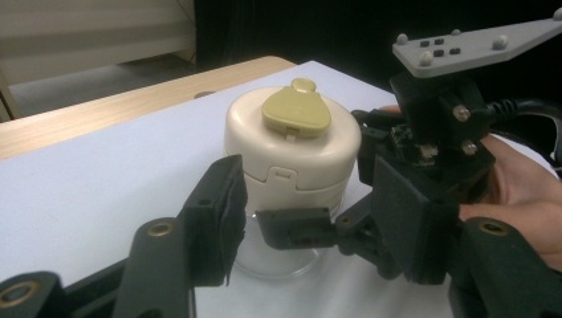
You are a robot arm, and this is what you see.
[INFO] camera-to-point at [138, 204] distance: 23.8 centimetres
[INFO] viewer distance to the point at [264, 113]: 13.6 centimetres
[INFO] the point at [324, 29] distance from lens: 82.9 centimetres
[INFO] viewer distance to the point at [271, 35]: 104.7 centimetres
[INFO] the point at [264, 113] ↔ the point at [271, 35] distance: 100.9 centimetres
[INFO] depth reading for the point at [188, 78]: 48.5 centimetres
